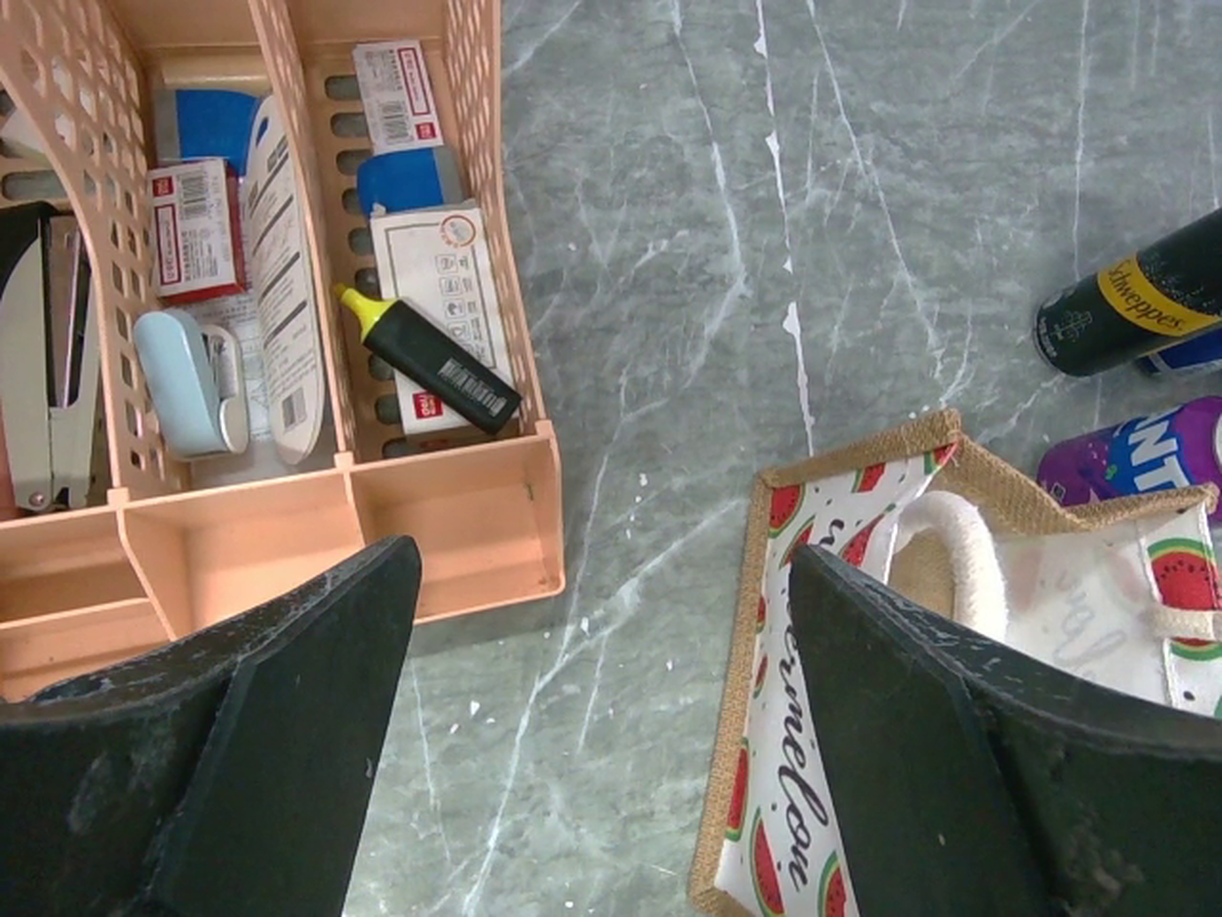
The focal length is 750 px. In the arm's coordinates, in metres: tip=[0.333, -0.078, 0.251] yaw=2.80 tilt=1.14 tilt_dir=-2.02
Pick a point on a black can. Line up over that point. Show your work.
Black can: at (1156, 297)
Going straight down, the gripper lands at: (512, 621)
Gap right in the image ~ 0.324 m
Gap up in the image ~ 0.166 m
Image right, in the arm's axes = (cos(yaw), sin(yaw)) = (cos(2.80), sin(2.80)) = (-0.942, 0.335)
Image up, in the arm's axes = (-sin(yaw), cos(yaw)) = (-0.335, -0.942)
Move = gap right * image right + gap up * image up = 0.324 * (-0.942, 0.335) + 0.166 * (-0.335, -0.942) = (-0.361, -0.048) m
New position = tip + move = (0.333, -0.078) + (-0.361, -0.048) = (-0.028, -0.126) m
Length of the move = sqrt((-0.361)**2 + (-0.048)**2) = 0.364 m
Already lined up (within 0.02 m)? 0.364 >= 0.02, so no
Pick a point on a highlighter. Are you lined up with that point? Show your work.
Highlighter: at (396, 333)
Going straight down, the gripper lands at: (512, 621)
Gap right in the image ~ -0.062 m
Gap up in the image ~ 0.123 m
Image right, in the arm's axes = (cos(yaw), sin(yaw)) = (cos(2.80), sin(2.80)) = (-0.942, 0.335)
Image up, in the arm's axes = (-sin(yaw), cos(yaw)) = (-0.335, -0.942)
Move = gap right * image right + gap up * image up = -0.062 * (-0.942, 0.335) + 0.123 * (-0.335, -0.942) = (0.017, -0.137) m
New position = tip + move = (0.333, -0.078) + (0.017, -0.137) = (0.350, -0.215) m
Length of the move = sqrt(0.017**2 + (-0.137)**2) = 0.138 m
Lined up (within 0.02 m)? 0.138 >= 0.02, so no
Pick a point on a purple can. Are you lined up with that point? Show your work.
Purple can: at (1165, 449)
Going straight down, the gripper lands at: (512, 621)
Gap right in the image ~ 0.308 m
Gap up in the image ~ 0.081 m
Image right, in the arm's axes = (cos(yaw), sin(yaw)) = (cos(2.80), sin(2.80)) = (-0.942, 0.335)
Image up, in the arm's axes = (-sin(yaw), cos(yaw)) = (-0.335, -0.942)
Move = gap right * image right + gap up * image up = 0.308 * (-0.942, 0.335) + 0.081 * (-0.335, -0.942) = (-0.317, 0.027) m
New position = tip + move = (0.333, -0.078) + (-0.317, 0.027) = (0.016, -0.051) m
Length of the move = sqrt((-0.317)**2 + 0.027**2) = 0.318 m
Lined up (within 0.02 m)? 0.318 >= 0.02, so no
